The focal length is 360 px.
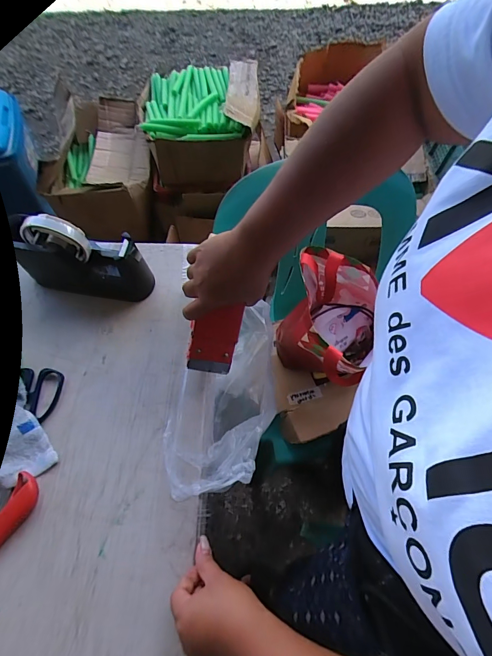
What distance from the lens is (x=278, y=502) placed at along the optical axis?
109.6 cm

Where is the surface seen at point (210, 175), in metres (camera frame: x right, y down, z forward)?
(-0.114, -0.489, 1.144)

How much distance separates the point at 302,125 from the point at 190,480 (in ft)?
3.843

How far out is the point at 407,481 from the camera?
6.60 inches

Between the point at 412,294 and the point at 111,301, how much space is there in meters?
0.453

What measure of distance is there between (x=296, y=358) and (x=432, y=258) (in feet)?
1.777

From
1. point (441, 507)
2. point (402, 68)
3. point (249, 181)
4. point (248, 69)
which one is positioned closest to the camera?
point (441, 507)

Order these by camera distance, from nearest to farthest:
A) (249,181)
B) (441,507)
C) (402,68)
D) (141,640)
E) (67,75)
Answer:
(441,507), (402,68), (141,640), (249,181), (67,75)

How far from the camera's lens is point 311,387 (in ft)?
2.499

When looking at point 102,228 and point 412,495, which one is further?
point 102,228

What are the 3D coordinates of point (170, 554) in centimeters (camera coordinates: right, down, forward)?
(-8.7, 26.0, 41.0)

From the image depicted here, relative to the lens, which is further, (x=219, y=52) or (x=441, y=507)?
(x=219, y=52)

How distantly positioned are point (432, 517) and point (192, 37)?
270.6 cm

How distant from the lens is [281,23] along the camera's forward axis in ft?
7.041

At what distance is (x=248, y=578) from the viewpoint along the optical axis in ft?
3.257

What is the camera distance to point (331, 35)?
217.5cm

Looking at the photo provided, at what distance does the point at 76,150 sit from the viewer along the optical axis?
1.290 m

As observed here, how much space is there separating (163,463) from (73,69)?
95.00 inches

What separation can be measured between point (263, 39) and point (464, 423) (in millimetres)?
2653

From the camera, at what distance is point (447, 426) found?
0.532ft

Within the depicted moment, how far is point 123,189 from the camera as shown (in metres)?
1.061

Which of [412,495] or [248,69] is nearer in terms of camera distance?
[412,495]

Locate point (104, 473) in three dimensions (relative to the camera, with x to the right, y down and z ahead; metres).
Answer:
(-0.176, 0.181, 0.444)
